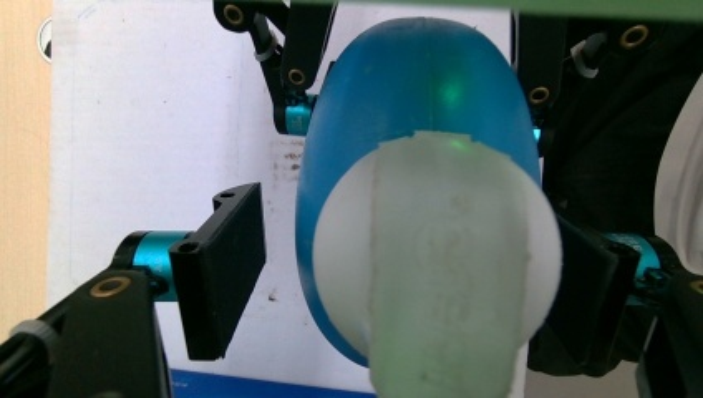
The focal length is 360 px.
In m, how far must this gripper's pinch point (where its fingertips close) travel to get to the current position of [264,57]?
0.066

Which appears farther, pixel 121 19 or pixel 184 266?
pixel 121 19

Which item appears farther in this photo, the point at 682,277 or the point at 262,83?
the point at 262,83

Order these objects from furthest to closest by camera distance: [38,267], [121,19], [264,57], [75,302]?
1. [38,267]
2. [121,19]
3. [264,57]
4. [75,302]

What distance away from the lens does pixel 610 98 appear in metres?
0.342

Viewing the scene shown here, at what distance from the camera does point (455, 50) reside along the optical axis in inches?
2.88

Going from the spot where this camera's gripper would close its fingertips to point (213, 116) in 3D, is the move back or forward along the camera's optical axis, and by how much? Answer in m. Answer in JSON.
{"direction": "forward", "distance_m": 0.251}

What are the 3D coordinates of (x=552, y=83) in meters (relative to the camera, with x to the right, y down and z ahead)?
(0.059, -0.034, 0.106)

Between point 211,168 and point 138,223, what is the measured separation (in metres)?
0.097

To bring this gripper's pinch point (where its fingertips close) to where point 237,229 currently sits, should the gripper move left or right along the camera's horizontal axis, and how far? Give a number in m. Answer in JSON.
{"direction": "left", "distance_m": 0.038}

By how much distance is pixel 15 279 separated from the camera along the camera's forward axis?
399 millimetres

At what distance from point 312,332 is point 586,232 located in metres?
0.327

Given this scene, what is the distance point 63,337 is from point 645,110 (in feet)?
1.409

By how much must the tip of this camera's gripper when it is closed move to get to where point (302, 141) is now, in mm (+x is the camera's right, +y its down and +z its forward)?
(-59, -64, 245)

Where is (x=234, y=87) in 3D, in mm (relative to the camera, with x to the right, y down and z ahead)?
(-118, -113, 362)

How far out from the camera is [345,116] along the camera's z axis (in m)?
0.073

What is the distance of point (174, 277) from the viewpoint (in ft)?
0.239

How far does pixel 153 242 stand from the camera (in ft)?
0.267

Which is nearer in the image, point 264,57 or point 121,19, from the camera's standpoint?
point 264,57

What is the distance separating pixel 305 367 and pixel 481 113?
0.359 m

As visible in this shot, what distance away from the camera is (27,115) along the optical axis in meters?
0.393

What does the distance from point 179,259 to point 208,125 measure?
1.069 ft

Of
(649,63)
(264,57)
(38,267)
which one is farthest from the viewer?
(38,267)

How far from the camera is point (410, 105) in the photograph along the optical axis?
68mm

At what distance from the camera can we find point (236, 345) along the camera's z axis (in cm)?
37.0

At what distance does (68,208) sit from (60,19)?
0.197 meters

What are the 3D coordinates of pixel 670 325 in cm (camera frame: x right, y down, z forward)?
(5.4, 2.1, 6.0)
